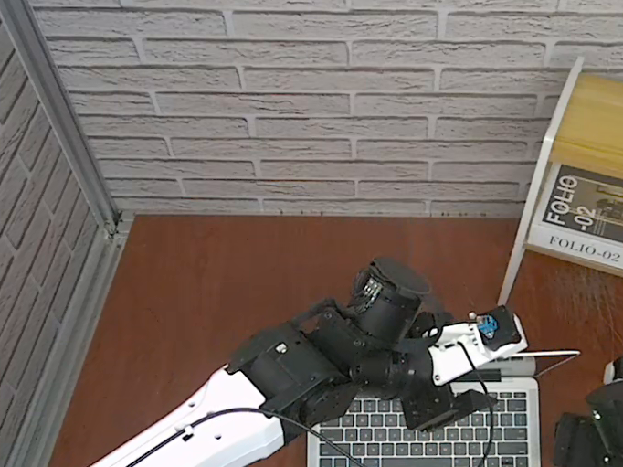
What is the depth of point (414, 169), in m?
1.18
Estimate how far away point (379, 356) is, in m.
0.58
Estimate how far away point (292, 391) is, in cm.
49.0
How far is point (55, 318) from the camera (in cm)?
109.1
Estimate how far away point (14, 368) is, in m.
0.97
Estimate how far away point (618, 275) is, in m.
0.94
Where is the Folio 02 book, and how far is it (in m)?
(590, 213), 0.962 m
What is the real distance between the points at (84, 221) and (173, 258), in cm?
18.9
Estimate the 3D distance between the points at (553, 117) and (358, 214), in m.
0.50
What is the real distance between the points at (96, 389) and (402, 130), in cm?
64.1
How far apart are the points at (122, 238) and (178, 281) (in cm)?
16.4
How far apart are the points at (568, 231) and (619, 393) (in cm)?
32.3
